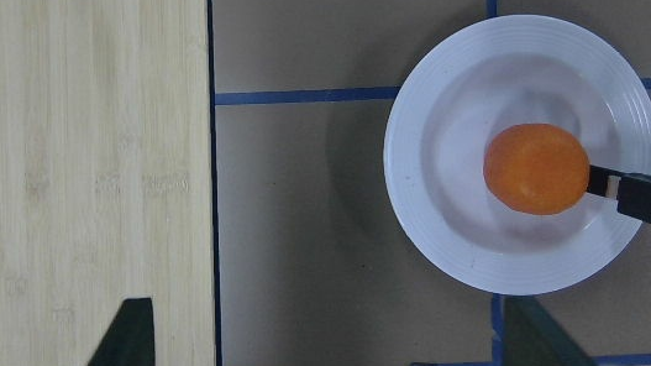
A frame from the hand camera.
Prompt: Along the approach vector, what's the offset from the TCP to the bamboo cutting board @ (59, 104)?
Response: approximately 31.4 centimeters

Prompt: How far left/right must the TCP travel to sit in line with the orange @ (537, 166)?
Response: 17.4 centimeters to the right

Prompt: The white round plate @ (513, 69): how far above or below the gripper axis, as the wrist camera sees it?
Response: 5.2 centimeters up

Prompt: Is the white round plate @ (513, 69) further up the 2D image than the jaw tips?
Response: yes

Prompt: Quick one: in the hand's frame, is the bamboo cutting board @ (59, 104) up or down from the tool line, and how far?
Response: 2.3 centimeters up

